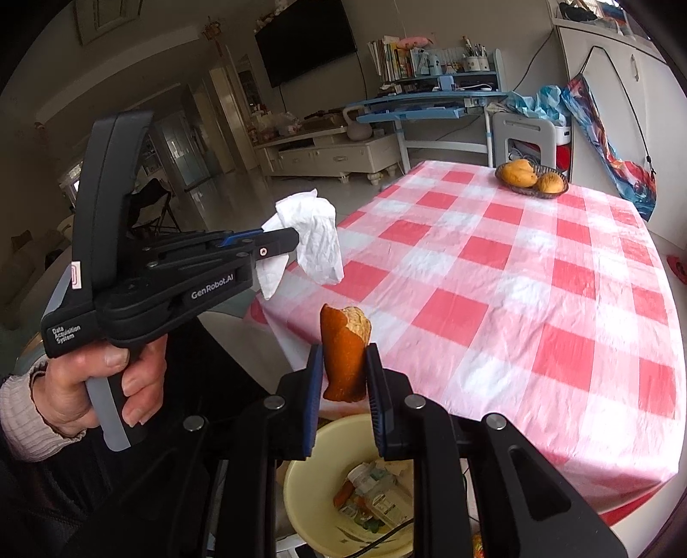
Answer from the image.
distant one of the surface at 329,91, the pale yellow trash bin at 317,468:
surface at 329,91
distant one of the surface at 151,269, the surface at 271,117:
surface at 271,117
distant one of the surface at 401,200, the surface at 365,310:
surface at 401,200
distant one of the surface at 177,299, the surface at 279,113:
surface at 279,113
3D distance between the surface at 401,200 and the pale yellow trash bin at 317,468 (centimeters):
45.4
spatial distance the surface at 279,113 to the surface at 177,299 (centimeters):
264.8
